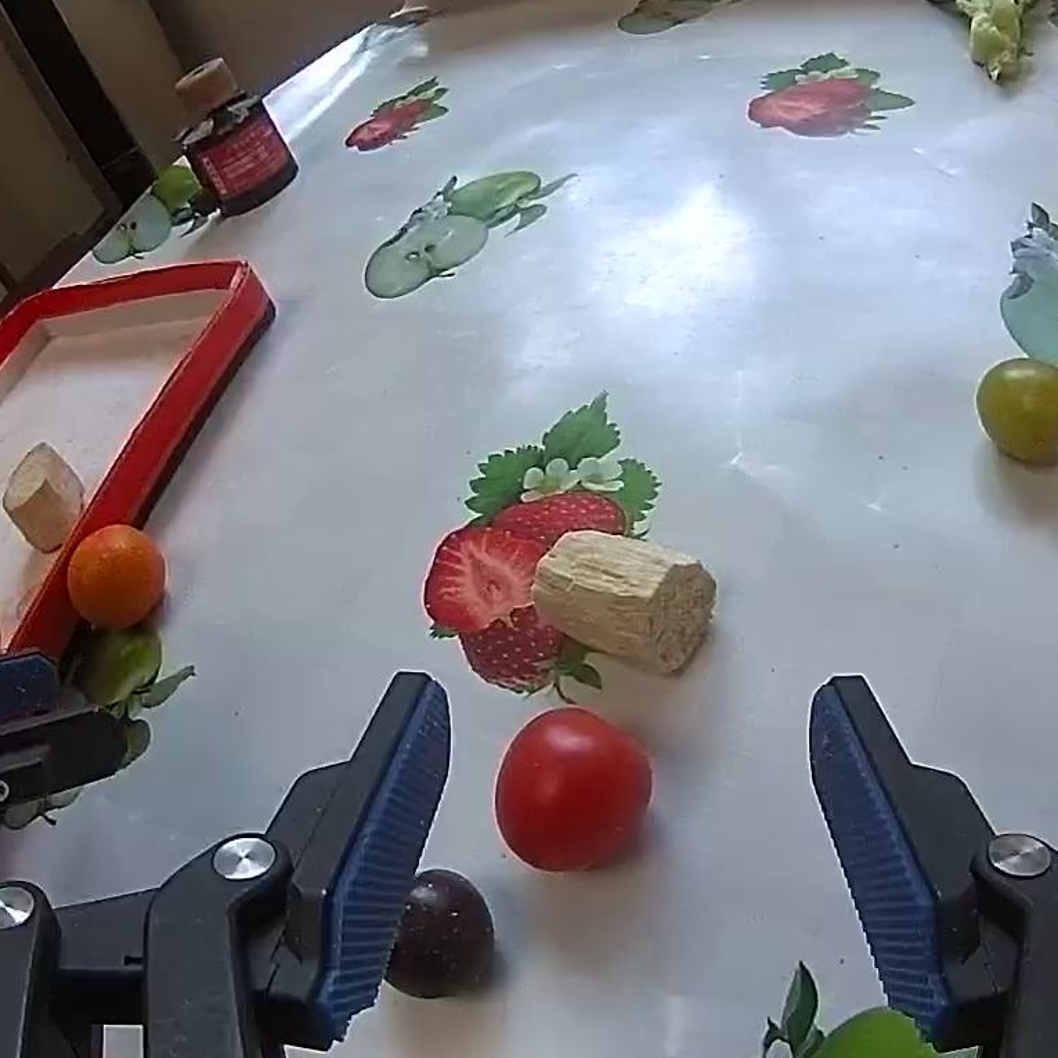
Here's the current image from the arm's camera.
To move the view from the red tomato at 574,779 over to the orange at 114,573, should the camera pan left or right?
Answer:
Left.
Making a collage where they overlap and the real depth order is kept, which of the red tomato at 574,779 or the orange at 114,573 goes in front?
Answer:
The red tomato.
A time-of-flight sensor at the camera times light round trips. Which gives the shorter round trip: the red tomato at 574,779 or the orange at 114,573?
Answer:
The red tomato.
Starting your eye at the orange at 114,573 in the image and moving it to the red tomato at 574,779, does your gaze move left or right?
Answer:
Right.
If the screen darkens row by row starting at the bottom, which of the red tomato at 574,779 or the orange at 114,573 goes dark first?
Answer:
The red tomato.
